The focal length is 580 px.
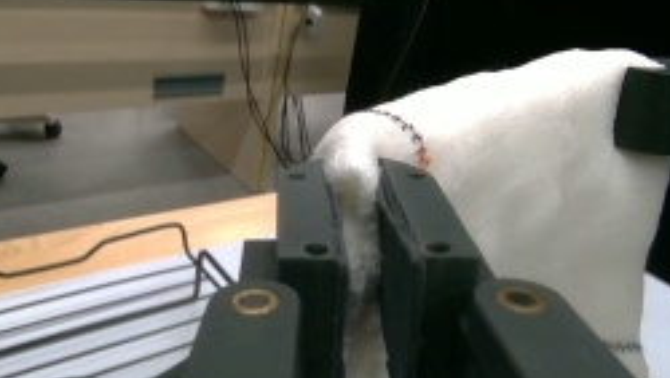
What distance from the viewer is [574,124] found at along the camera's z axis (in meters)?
0.166

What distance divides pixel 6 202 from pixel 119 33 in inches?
23.54

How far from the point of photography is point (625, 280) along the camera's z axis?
0.185 meters

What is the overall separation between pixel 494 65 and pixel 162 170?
1090mm

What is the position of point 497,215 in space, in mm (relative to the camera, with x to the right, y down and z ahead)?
(40, 7, 147)

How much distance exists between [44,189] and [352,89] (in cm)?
95.3

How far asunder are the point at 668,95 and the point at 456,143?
0.246 feet

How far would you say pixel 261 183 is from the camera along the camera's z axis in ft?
6.171

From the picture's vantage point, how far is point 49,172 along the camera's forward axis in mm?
1756

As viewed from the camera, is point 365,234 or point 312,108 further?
point 312,108

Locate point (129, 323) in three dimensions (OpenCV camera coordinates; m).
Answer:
(-0.139, 0.090, 0.384)

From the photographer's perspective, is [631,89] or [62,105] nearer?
[631,89]

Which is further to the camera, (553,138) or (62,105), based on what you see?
(62,105)

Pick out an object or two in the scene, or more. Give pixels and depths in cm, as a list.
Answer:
- cloth (513, 178): 15.0 cm

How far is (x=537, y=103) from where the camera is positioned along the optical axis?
15.8 centimetres

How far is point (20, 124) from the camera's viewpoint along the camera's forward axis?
1978mm

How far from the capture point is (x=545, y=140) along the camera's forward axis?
0.159 m

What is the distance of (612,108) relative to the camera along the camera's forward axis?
0.171 m
